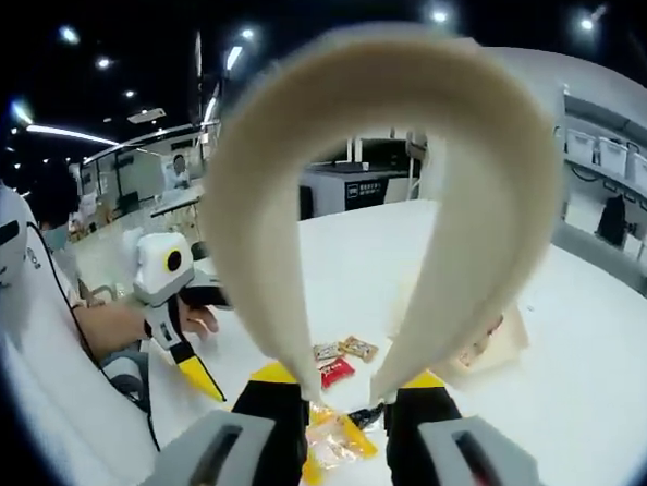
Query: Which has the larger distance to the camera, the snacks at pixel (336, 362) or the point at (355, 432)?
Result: snacks at pixel (336, 362)
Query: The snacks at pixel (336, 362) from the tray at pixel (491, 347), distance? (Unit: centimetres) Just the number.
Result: 22.0
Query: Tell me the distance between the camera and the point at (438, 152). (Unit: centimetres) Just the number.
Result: 221.3
